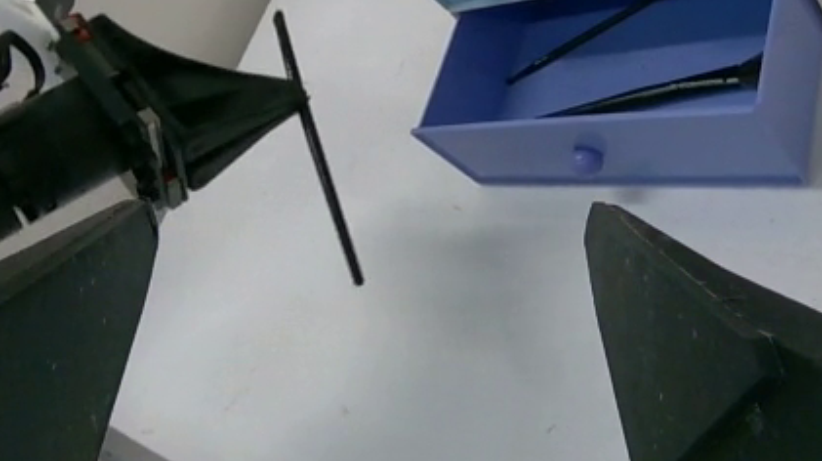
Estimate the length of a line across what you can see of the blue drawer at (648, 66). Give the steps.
Physical span ≈ 22.9 cm
Endpoints: (441, 68), (820, 66)
Apparent span = √((820 - 441)² + (68 - 66)²) = 379 px
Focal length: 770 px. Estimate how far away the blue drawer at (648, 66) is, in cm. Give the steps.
Depth = focal length · physical span / apparent span = 770 · 22.9 / 379 = 46.5 cm
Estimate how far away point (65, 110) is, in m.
0.368
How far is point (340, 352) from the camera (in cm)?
55.5
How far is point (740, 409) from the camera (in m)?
0.082
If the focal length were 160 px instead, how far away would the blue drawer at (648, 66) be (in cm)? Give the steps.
Depth = focal length · physical span / apparent span = 160 · 22.9 / 379 = 9.7 cm
